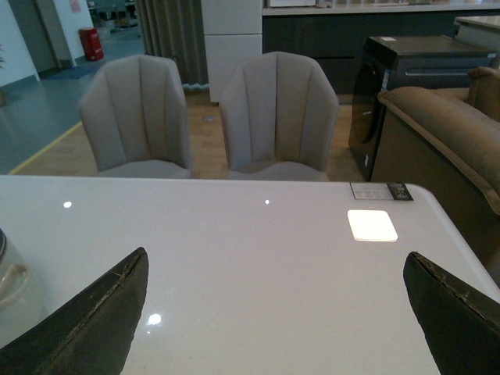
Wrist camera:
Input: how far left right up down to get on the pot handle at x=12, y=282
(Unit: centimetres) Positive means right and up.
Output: [-30.7, -22.3]
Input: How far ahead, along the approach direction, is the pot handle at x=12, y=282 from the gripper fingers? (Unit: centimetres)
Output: 20.0
